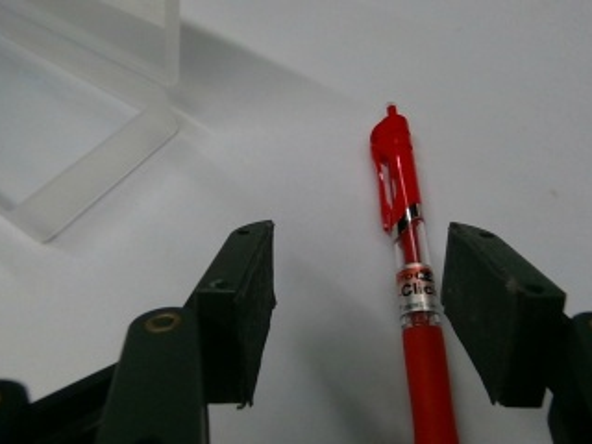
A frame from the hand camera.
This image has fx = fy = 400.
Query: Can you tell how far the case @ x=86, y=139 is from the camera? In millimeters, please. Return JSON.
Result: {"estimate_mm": 175}
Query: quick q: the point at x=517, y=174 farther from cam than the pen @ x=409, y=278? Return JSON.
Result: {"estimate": true}
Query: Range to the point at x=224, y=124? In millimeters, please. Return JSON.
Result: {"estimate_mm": 176}
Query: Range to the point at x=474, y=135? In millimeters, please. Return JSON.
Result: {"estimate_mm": 166}
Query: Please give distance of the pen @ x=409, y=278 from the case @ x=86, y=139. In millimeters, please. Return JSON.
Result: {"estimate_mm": 145}
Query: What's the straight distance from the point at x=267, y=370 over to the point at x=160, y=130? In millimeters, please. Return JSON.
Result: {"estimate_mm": 111}
